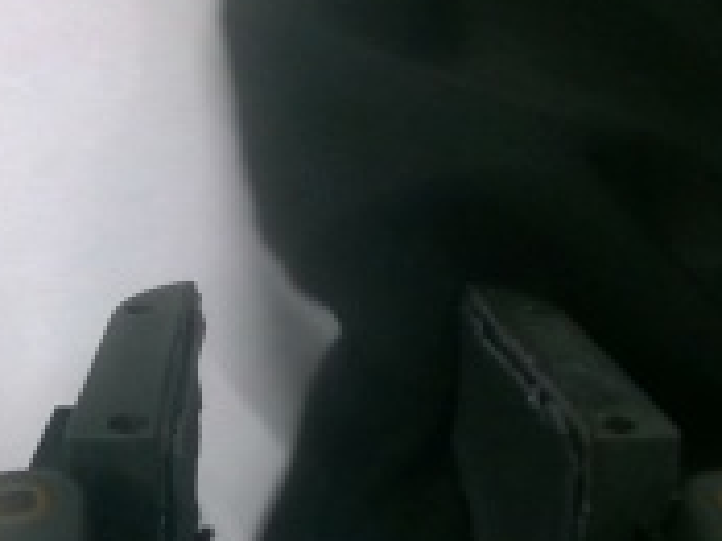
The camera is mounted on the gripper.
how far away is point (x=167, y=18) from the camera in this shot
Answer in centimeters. 16.0 centimeters.
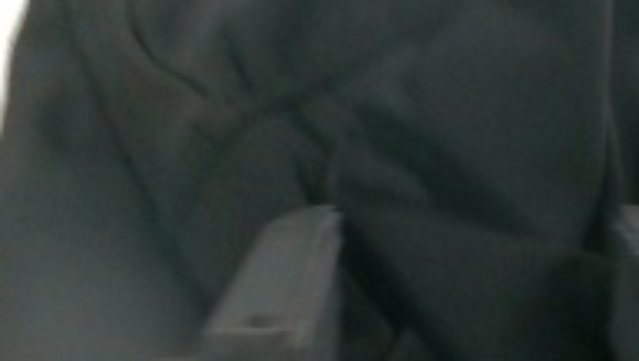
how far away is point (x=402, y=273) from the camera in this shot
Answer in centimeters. 11.6 centimeters.
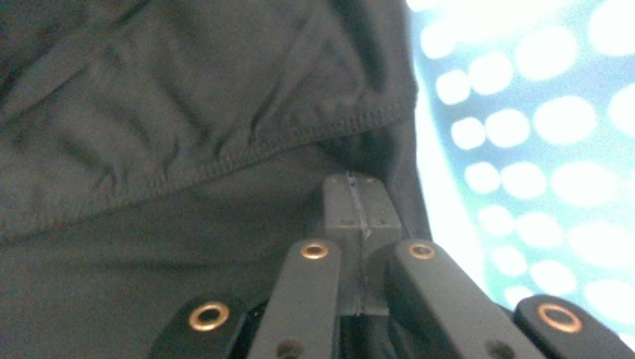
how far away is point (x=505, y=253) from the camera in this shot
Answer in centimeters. 14.9 centimeters.
